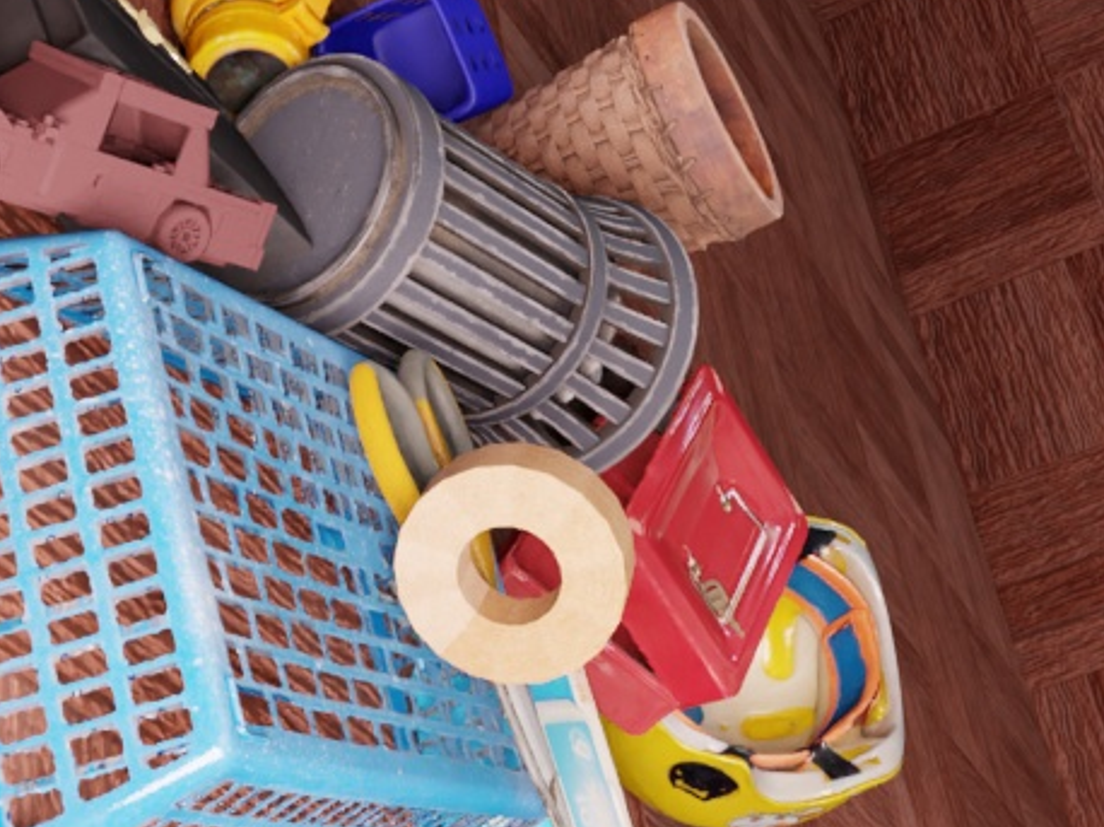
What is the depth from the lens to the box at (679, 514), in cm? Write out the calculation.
Edges: (505, 592), (727, 389)
True size across the line of sight ≈ 16.2 cm
Size in the image = √((727 − 505)² + (592 − 389)²) = 301 px
Focal length ≈ 2210 px
Depth = focal length × true size ÷ size in the image = 2210 × 16.2 ÷ 301 = 118.9 cm
